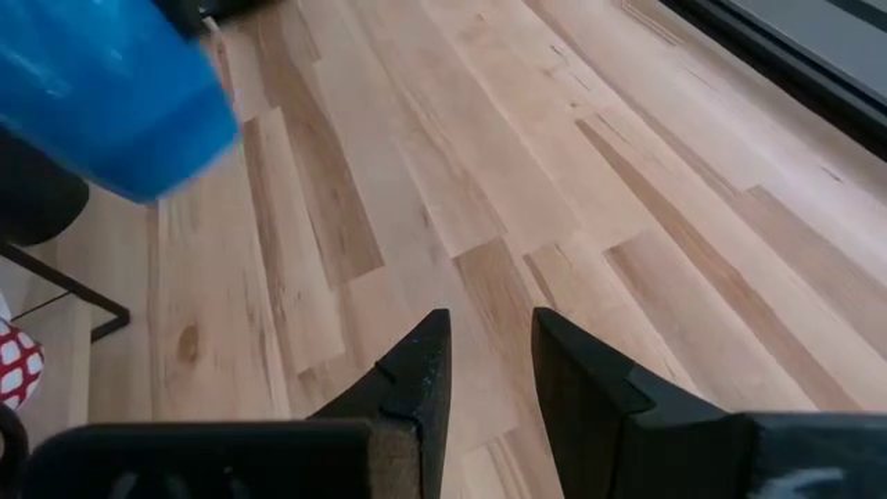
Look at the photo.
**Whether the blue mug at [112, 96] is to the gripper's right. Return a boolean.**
False

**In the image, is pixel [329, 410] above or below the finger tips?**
Below

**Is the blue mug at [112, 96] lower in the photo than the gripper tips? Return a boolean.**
False

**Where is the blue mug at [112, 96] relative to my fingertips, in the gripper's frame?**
139 mm left, then 51 mm up, then 83 mm forward

